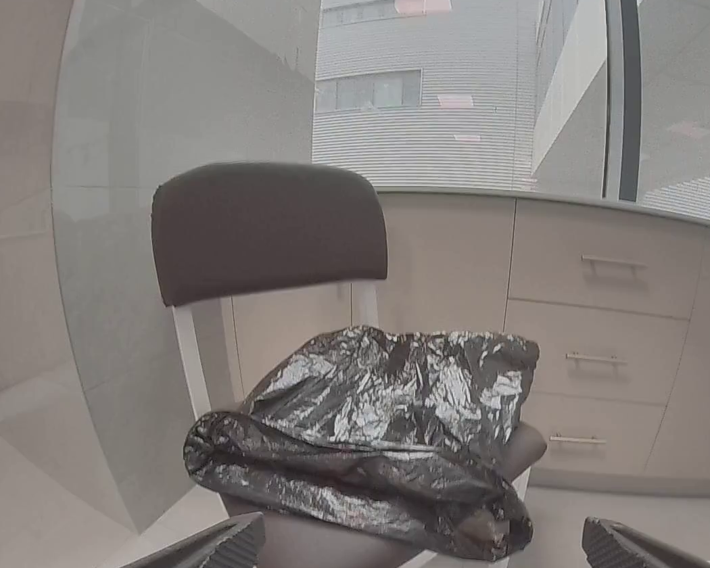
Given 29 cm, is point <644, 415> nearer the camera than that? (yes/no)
No.
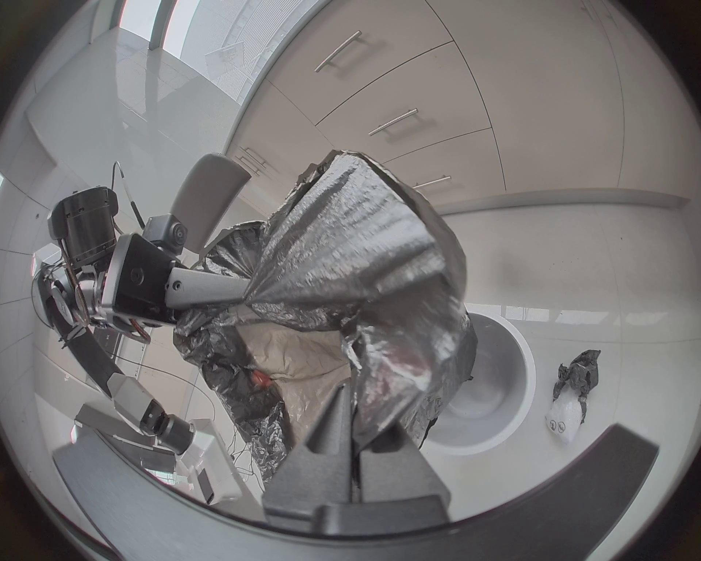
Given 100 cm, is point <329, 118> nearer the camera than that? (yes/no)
Yes.
